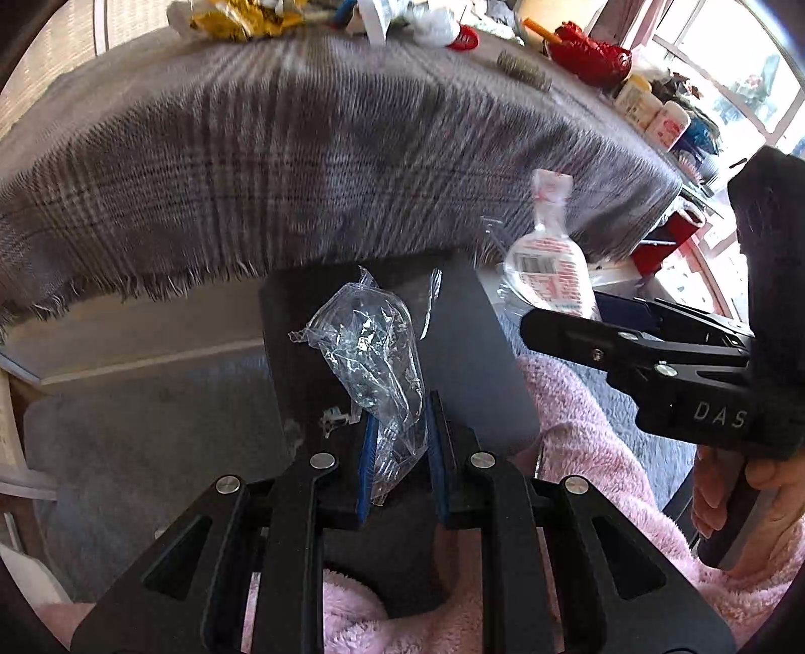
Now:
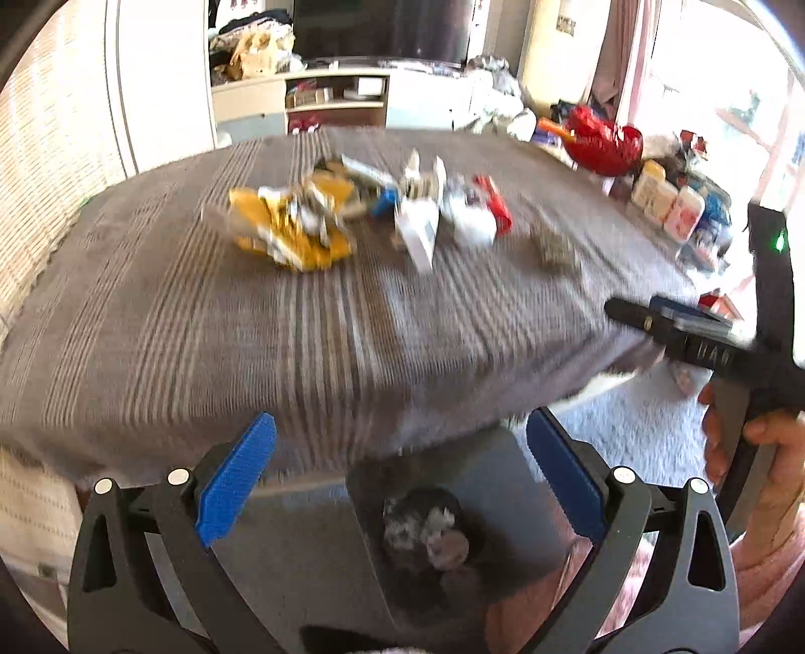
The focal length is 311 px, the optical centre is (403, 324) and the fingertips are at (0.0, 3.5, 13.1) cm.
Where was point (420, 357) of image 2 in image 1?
[356, 67]
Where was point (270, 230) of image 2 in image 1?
[227, 6]
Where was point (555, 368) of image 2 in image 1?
[522, 161]
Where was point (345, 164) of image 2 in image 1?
out of view
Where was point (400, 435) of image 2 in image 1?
[327, 201]
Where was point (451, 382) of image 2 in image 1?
[392, 105]
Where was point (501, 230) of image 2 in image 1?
[466, 47]
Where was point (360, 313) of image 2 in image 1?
[299, 51]
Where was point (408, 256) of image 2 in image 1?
[363, 35]
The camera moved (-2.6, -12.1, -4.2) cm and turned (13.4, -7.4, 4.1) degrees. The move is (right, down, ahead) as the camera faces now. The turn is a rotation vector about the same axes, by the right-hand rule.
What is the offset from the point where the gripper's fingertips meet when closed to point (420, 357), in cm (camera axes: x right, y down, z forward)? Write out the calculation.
Match in image 1: (356, 67)
Lens distortion: too large to triangulate
Estimated depth ≈ 19.2 cm
Right of the camera = (x - centre x) × depth / focal length = (420 - 403) × 19.2 / 311 = 1.0 cm
Down from the camera = (y - centre y) × depth / focal length = (357 - 324) × 19.2 / 311 = 2.0 cm
Offset = (right, down, depth) - fingertips = (1.0, 2.0, 19.2) - (0.0, 3.5, 13.1) = (1.0, -1.5, 6.1) cm
Between the fingers? no
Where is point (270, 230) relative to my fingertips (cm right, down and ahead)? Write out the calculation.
Match in image 1: (227, 6)
Lens distortion: too large to triangulate
Estimated depth ≈ 20.4 cm
Right of the camera ≈ -9.6 cm
Down from the camera ≈ -6.8 cm
Offset = (right, down, depth) - fingertips = (-9.6, -6.8, 20.4) - (0.0, 3.5, 13.1) = (-9.6, -10.3, 7.3) cm
Between the fingers? no
